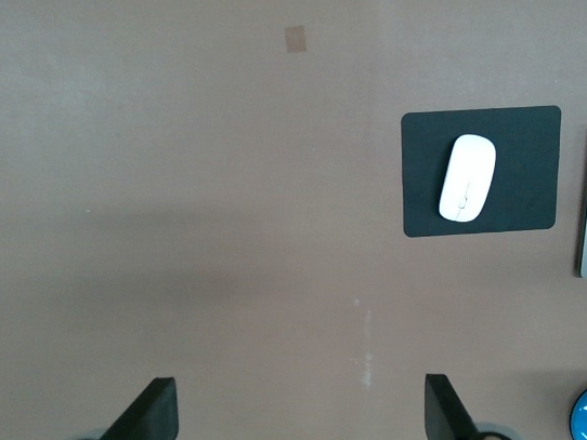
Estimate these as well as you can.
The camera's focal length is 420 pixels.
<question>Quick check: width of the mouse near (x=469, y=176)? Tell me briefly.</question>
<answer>The mouse near (x=469, y=176) is approximately 5.6 cm in width.</answer>
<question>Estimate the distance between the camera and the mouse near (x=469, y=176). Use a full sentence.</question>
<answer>Seen from the camera, the mouse near (x=469, y=176) lies at a depth of 52.8 cm.</answer>
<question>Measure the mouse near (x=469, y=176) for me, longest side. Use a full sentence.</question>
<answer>The true length of the mouse near (x=469, y=176), not its pixel size, is 11.1 cm.</answer>
